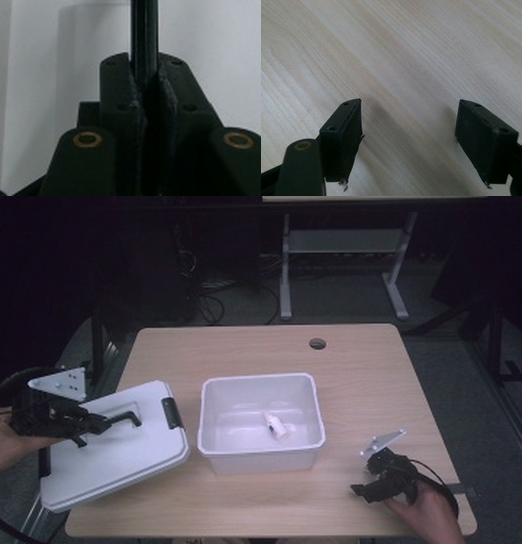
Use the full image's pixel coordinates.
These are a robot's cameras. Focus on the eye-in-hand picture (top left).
Could you estimate how far the surface at 71,40 is from the camera?
A) 11.2 centimeters
B) 18.9 centimeters
-> B) 18.9 centimeters
Distance of the surface at 173,170 from camera < 4.2 centimeters?
A) Yes
B) No
-> B) No
How much farther than the surface at 162,142 is the surface at 36,33 from the camera?
A) 2.2 centimeters
B) 9.6 centimeters
C) 4.6 centimeters
D) 1.1 centimeters
-> B) 9.6 centimeters
